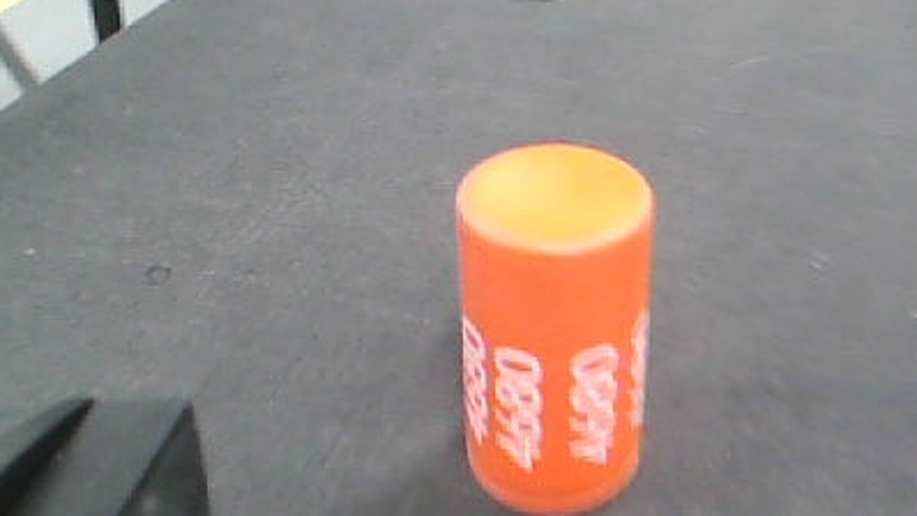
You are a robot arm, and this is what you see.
Input: I need the width of the orange cylinder. Roughly is fine.
Output: 4 cm
Input: Checking: how far is the orange cylinder from my camera right now? Roughly is fine.
Output: 26 cm
Input: Next: overall length of the orange cylinder. Roughly is fine.
Output: 9 cm
